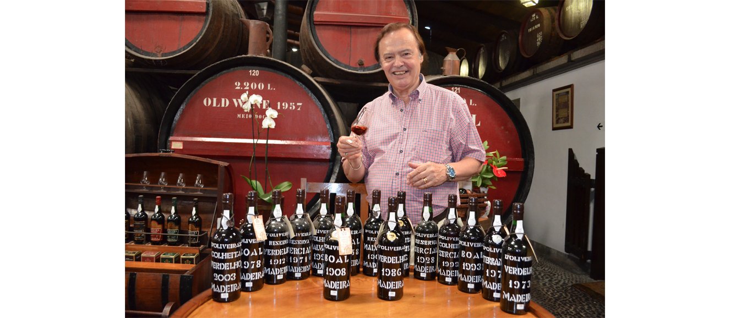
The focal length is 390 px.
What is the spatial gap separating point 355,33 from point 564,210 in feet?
9.88

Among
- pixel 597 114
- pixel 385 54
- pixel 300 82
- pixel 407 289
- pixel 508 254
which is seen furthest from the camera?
pixel 597 114

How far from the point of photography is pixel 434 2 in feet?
14.0

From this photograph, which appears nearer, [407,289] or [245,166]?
[407,289]

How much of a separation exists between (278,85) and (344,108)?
104 centimetres

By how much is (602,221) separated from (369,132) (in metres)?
2.65

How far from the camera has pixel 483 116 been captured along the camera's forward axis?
2.55 m

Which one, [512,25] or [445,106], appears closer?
[445,106]

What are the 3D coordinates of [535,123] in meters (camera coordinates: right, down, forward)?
(2.02, -0.42, 4.58)

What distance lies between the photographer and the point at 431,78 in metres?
2.47

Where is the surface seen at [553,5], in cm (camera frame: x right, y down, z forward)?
(191, -155, 391)

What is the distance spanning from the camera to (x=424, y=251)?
49.2 inches

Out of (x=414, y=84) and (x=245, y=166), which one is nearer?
(x=414, y=84)

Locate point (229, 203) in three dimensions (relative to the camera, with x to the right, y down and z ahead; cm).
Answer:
(-37, 12, 106)

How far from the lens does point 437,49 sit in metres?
5.67

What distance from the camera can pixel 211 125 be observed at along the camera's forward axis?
2348 mm

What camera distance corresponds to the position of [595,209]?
343 centimetres

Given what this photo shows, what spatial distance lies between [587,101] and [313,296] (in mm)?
3531

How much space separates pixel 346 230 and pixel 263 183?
142 centimetres

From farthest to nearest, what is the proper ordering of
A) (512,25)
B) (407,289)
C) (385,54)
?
1. (512,25)
2. (385,54)
3. (407,289)

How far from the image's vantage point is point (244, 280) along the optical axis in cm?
113

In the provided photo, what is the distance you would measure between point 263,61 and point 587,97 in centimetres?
301

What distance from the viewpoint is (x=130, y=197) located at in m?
2.21
